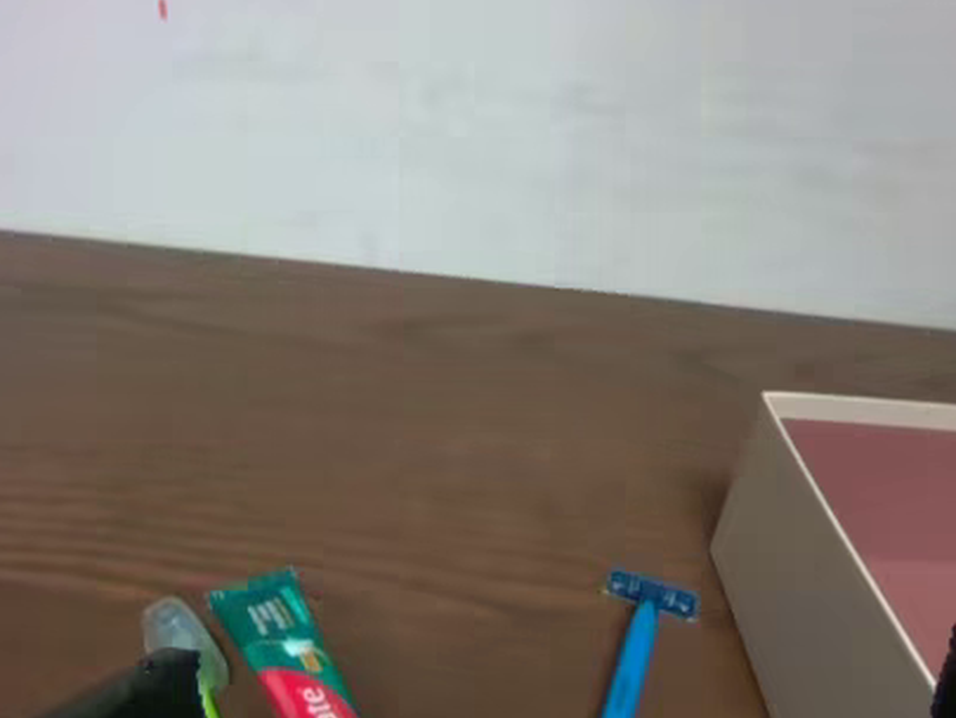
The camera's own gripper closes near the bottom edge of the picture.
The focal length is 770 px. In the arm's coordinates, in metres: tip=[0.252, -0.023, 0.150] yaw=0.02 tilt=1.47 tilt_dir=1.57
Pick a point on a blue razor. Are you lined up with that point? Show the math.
Blue razor: at (626, 681)
Going straight down, the gripper lands: below the image
Gap right in the image ~ 0.053 m
Gap up in the image ~ 0.127 m
Image right, in the arm's axes = (cos(yaw), sin(yaw)) = (cos(0.02), sin(0.02)) = (1.000, 0.020)
Image up, in the arm's axes = (-sin(yaw), cos(yaw)) = (-0.020, 1.000)
Move = gap right * image right + gap up * image up = 0.053 * (1.000, 0.020) + 0.127 * (-0.020, 1.000) = (0.050, 0.128) m
Goal = tip + move = (0.252, -0.023) + (0.050, 0.128) = (0.302, 0.105) m
Length of the move = sqrt(0.050**2 + 0.128**2) = 0.137 m
Lined up (within 0.02 m)? 0.137 >= 0.02, so no
